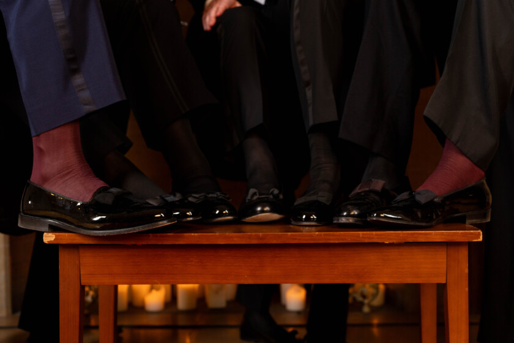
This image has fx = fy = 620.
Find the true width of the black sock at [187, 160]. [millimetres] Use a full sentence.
Edge to edge, the black sock at [187, 160] spans 77 millimetres.

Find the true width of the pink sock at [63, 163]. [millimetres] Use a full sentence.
Edge to edge, the pink sock at [63, 163] spans 101 millimetres.

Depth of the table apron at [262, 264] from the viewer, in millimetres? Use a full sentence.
From where the picture was taken, the table apron at [262, 264] is about 1073 millimetres away.

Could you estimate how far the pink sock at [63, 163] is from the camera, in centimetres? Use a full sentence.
The range from the camera to the pink sock at [63, 163] is 108.2 centimetres.

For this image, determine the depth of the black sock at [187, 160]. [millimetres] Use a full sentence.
From the viewpoint of this photo, the black sock at [187, 160] is 1311 millimetres away.

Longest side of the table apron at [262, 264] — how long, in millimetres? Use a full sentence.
A ruler laid along the table apron at [262, 264] would read about 633 millimetres.

